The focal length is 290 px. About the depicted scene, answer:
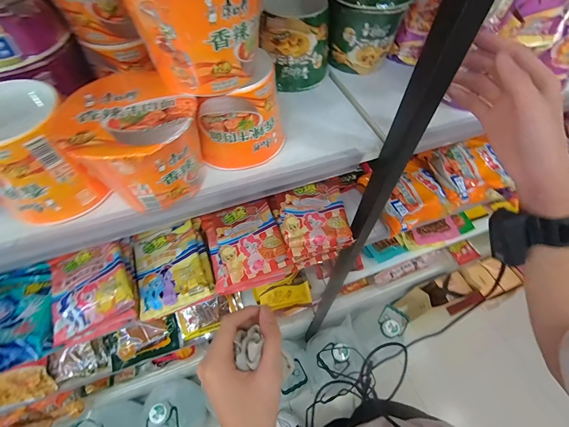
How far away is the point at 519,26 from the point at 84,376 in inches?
43.39

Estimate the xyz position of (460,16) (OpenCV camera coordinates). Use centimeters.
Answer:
(15.0, -16.8, 24.4)

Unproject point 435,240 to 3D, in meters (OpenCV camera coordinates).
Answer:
(0.518, 0.092, 0.978)

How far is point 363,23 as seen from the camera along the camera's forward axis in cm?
42.8

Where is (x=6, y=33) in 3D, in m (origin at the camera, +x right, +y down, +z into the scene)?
(-0.283, -0.183, 0.291)

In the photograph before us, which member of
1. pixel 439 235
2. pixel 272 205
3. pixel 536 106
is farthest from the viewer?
pixel 439 235

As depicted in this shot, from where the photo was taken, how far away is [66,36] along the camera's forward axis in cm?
34.2

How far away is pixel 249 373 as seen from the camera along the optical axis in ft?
0.894

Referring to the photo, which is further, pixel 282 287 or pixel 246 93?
pixel 282 287

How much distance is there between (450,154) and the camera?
648 millimetres

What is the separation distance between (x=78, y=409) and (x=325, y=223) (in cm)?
102.3

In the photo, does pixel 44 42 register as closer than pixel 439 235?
Yes

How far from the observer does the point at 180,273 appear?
512 mm

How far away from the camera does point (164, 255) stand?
0.531 meters

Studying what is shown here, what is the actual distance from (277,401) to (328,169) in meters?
0.285

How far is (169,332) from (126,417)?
0.542 metres

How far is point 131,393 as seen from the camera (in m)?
1.098

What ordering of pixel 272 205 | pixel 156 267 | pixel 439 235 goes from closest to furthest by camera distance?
1. pixel 156 267
2. pixel 272 205
3. pixel 439 235

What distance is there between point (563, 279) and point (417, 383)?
7.553ft

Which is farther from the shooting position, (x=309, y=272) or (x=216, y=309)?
(x=309, y=272)

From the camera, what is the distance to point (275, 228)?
559 mm

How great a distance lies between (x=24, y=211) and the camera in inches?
12.07

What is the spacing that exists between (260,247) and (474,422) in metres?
2.485
